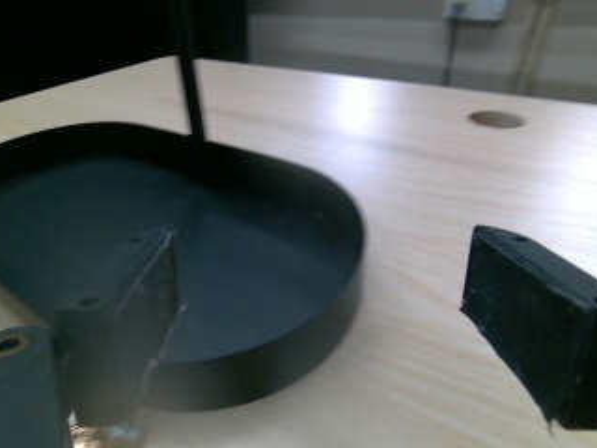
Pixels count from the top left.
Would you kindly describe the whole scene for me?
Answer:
A dark, round-cornered tray sits on a pale wood-grain tabletop, with a thin dark upright shape at its far side. Two dark gripper fingers reach in from the left and right edges of the view. Behind the table there is a light-coloured wall with a cable, and a very dark area at the upper left.
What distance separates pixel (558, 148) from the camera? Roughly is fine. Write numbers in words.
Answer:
Thirty-three centimetres.
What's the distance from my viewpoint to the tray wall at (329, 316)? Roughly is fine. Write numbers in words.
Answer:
Sixteen centimetres.
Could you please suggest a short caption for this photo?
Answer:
Gripper at a wooden table
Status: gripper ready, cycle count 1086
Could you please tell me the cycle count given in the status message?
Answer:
1086
